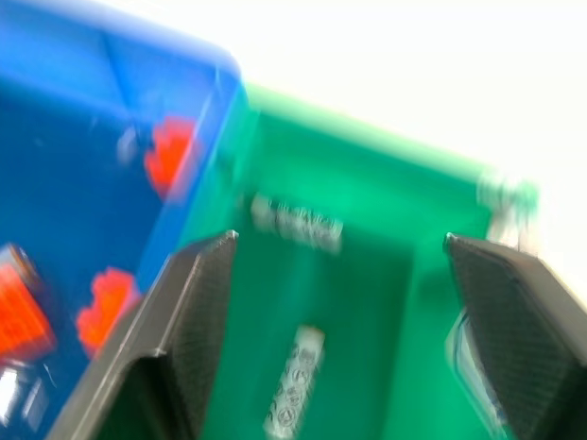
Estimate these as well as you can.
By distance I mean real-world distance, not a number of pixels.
Say how far point [319, 214] is from point [359, 432]. No need to be exact. Tell me briefly.
Answer: It's about 4 in.
Point [510, 411] is how far from the camera? No need to be exact. Tell me briefly.
Answer: Its depth is about 3 in.
Of point [305, 264] and point [173, 424], which one is farther from the camera? Tell me briefly.
Answer: Point [305, 264] is further.
Quick one: point [490, 304] nearer the lens than point [319, 214]?
Answer: yes
How far back from the lens is point [359, 432]? No need to be exact. Tell me briefly.
Answer: 7 in or so.
how far apart point [490, 304] and point [43, 408]
No need to be exact. Tell me briefly.
Answer: 7 in
Depth estimate for point [43, 408], please. No need to be exact. Tell me briefly.
Answer: Maybe 6 in.
